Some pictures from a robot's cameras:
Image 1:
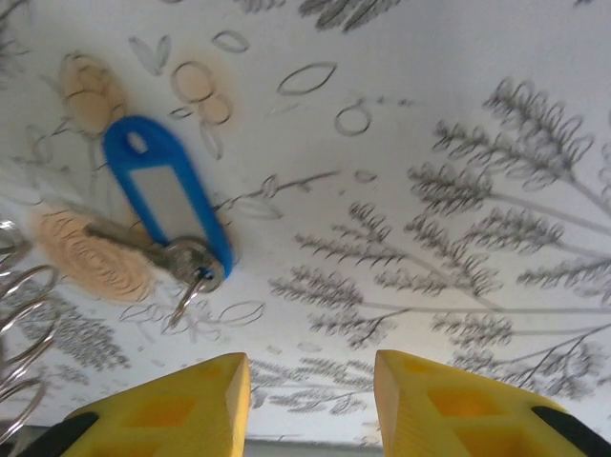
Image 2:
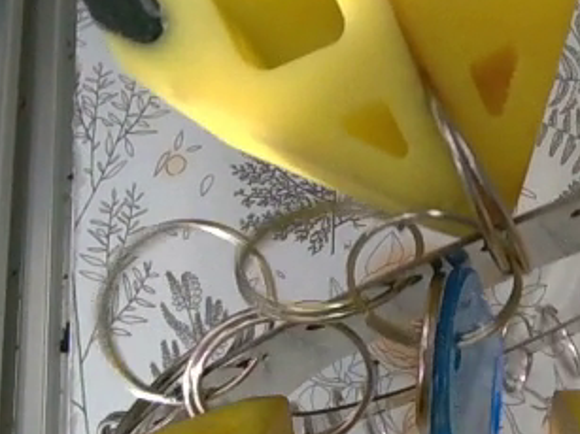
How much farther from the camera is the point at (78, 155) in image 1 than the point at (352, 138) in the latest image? 2 cm
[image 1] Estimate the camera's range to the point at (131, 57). 7 cm
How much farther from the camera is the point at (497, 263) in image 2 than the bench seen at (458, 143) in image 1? 2 cm
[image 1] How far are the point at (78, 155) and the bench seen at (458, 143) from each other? 9 cm
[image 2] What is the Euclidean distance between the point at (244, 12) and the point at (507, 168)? 3 cm
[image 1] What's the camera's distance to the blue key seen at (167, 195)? 9 cm
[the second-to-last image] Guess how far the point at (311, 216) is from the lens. 8 cm
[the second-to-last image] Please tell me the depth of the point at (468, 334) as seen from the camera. 9 cm
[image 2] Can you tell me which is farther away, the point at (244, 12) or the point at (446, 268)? the point at (446, 268)
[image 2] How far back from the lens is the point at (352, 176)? 7 cm
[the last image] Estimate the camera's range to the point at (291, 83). 7 cm
